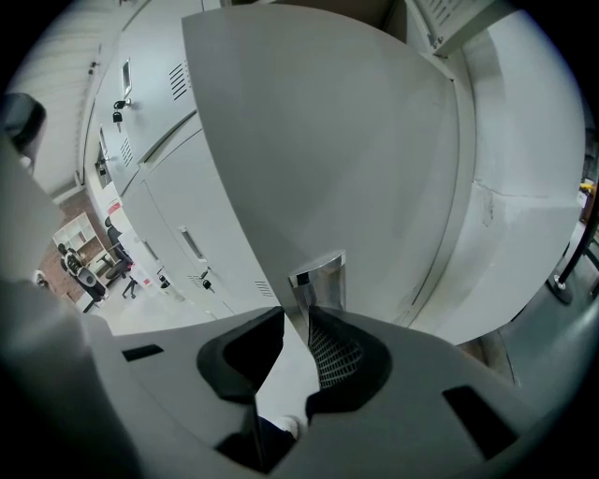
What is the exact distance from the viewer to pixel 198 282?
0.41m

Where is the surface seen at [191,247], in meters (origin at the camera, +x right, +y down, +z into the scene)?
(-0.272, 0.028, 0.310)

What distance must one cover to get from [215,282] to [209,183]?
29.8cm

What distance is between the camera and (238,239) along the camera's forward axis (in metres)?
0.26

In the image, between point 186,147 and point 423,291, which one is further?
point 423,291

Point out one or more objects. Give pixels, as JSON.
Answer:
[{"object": "chrome handle", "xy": [320, 280]}]

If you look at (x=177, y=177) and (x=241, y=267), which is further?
(x=241, y=267)

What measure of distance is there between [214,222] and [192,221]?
2.68 inches

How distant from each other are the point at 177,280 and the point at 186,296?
12.9 centimetres

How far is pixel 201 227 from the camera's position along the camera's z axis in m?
0.27

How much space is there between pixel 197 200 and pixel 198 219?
43mm

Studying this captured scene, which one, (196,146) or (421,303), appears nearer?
(196,146)

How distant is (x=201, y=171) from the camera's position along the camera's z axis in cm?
19.6

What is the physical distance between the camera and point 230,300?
42.4cm

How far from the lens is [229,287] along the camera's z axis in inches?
14.72

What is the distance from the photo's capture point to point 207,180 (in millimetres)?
203

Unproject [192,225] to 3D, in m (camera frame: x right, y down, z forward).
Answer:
(-0.233, -0.024, 0.269)

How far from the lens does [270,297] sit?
35.1 cm
